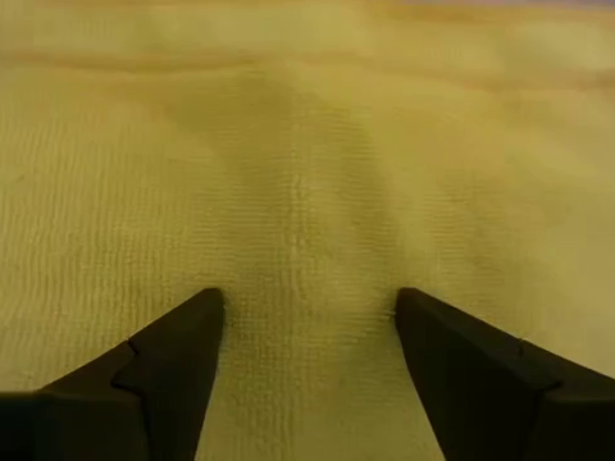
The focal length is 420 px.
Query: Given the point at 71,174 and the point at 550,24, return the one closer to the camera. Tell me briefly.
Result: The point at 71,174, it seems.
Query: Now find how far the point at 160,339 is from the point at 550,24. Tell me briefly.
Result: roughly 5.8 in
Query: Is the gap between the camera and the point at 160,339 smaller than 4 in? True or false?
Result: true
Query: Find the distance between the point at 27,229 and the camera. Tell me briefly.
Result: The point at 27,229 sits about 4.3 in away.
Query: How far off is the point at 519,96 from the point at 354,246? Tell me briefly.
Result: Approximately 2.8 in.
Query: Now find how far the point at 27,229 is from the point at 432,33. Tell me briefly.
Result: The distance is about 5.2 in.
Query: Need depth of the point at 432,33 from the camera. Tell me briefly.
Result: The point at 432,33 sits about 5.2 in away.
